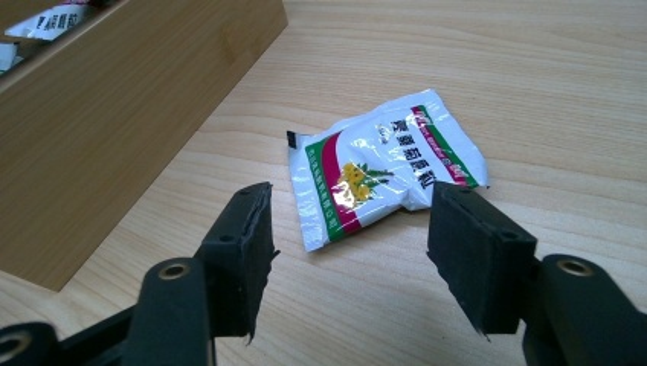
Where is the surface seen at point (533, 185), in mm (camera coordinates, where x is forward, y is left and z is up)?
(137, -88, -1)

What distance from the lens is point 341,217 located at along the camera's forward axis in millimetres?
134

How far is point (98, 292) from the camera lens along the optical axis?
0.146 meters

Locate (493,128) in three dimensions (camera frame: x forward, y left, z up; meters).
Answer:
(0.159, -0.082, 0.026)

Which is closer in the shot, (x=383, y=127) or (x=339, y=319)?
(x=339, y=319)

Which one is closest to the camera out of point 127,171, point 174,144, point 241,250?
point 241,250

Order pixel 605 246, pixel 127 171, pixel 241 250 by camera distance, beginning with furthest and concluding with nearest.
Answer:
pixel 127 171 > pixel 605 246 > pixel 241 250

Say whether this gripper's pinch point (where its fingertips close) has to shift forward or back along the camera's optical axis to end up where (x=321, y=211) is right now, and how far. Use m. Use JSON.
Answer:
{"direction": "forward", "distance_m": 0.029}

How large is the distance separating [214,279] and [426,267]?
86 mm

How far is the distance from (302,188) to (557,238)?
0.338 feet

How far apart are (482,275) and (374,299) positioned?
0.060 metres

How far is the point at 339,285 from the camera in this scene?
0.128 metres

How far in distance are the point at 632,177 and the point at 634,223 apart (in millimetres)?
22

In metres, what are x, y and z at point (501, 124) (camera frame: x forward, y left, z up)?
(0.160, -0.086, 0.028)

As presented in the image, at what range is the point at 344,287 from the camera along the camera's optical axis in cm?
12.7

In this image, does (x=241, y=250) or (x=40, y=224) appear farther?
(x=40, y=224)

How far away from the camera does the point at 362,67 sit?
209 mm

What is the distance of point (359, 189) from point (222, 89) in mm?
125

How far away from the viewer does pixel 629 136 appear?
143 millimetres

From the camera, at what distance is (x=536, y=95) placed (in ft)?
0.547

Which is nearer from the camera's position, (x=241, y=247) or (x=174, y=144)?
(x=241, y=247)

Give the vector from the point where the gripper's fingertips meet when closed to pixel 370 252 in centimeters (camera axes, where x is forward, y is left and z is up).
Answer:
(2.1, -1.0, -2.1)

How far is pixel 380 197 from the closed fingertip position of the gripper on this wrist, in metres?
0.025

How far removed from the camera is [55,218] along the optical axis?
0.141m

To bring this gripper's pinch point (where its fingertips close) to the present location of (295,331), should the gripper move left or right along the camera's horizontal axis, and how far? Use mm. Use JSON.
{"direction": "left", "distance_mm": 19}

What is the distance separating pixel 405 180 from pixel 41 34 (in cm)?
19.1

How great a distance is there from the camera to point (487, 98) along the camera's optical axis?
17.2 centimetres
